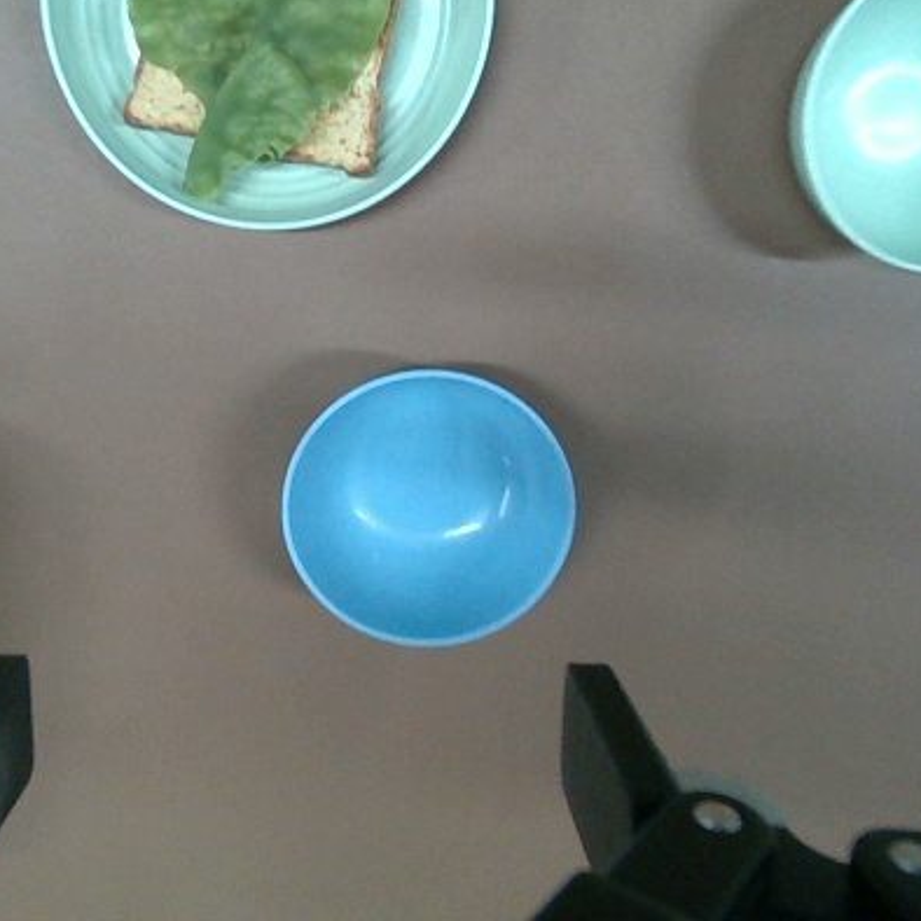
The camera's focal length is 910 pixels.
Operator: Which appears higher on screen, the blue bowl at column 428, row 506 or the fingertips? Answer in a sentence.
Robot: The blue bowl at column 428, row 506 is higher in the image.
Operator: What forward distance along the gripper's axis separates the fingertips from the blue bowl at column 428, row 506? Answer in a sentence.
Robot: Looking down the gripper's axis, the fingertips are behind the blue bowl at column 428, row 506 by 30.3 cm.
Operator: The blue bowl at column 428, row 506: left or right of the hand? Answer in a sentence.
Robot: In the photo, the blue bowl at column 428, row 506 is found to the right of the gripper.
